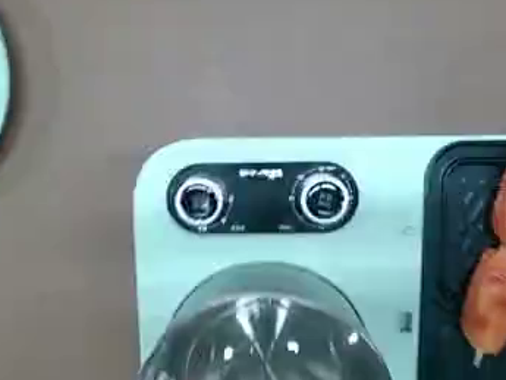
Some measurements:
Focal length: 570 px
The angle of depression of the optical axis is 86°.
